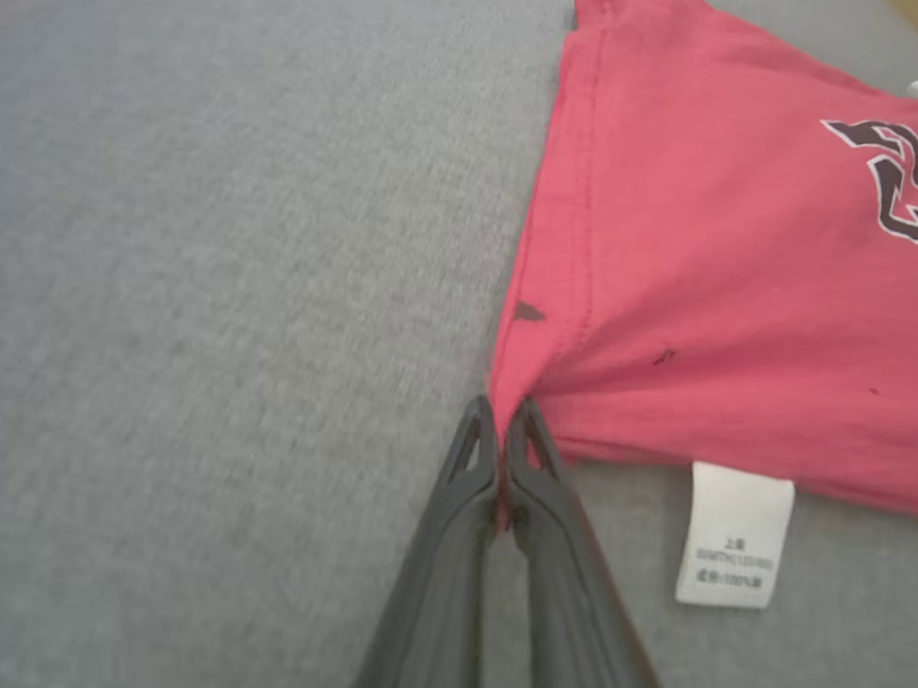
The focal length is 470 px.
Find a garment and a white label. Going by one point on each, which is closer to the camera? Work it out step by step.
Garment: at (813, 310), depth ≈ 15.0 cm
White label: at (744, 500), depth ≈ 11.0 cm
Depths: 11.0 < 15.0
Closer: white label
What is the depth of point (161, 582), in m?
0.088
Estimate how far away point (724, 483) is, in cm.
11.1
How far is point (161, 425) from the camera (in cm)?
9.9
